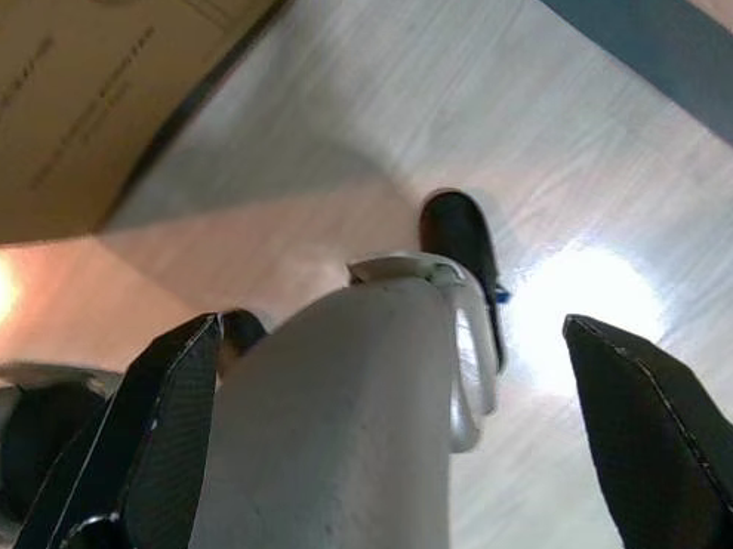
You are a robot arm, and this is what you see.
How much distance separates the camera from the pale wood floor @ (x=357, y=102)?
A: 591 mm
B: 302 mm
C: 155 mm
=> A
How much distance separates the camera from the box @ (x=62, y=56)?
A: 382 mm
B: 583 mm
C: 892 mm
=> A
How much distance separates the camera from the point at (x=176, y=274)?
A: 135 mm
B: 651 mm
C: 61 mm
D: 296 mm
=> B
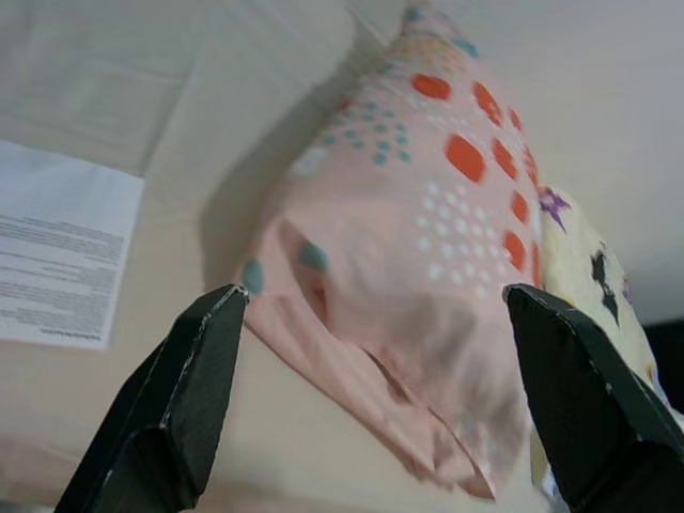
How much distance separates the camera from the pink pillow @ (x=405, y=245)?
A: 842 mm
B: 179 mm
C: 388 mm
=> C
How much distance separates the camera from the leaflet @ (x=60, y=257)?
A: 320 mm
B: 537 mm
C: 190 mm
=> A
How much distance separates the camera from the point at (x=447, y=114)?
A: 1023 mm
B: 518 mm
=> B
